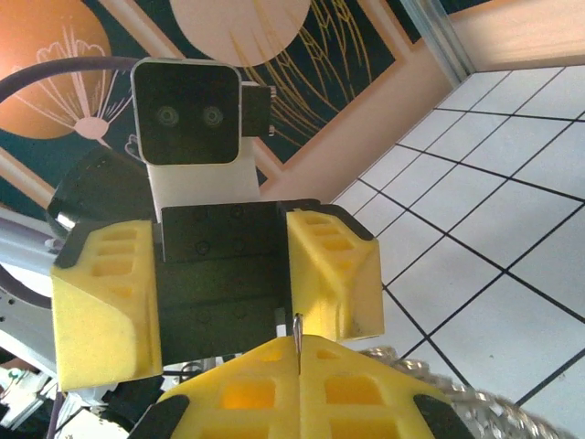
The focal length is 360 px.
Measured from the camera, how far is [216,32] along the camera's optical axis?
64.8cm

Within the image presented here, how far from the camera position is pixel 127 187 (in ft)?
0.74

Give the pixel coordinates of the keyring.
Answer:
[298,333]

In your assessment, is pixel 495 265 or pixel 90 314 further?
pixel 495 265

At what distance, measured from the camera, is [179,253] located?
0.508 feet

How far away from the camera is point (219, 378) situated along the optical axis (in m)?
0.07

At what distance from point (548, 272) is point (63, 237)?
39.1 cm

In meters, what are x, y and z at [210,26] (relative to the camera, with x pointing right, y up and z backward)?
(-0.146, 0.353, -0.642)

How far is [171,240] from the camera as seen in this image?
0.15m

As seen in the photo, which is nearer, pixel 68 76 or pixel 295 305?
pixel 295 305

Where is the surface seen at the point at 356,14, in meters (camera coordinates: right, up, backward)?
(0.121, 0.396, -0.678)

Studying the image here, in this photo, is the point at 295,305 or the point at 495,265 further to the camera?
the point at 495,265

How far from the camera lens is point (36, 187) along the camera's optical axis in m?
0.68

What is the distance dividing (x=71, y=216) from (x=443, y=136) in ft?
1.87

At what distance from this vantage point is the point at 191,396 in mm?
63

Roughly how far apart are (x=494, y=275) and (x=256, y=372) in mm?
354

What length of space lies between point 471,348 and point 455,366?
0.02m

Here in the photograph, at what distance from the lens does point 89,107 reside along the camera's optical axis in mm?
647
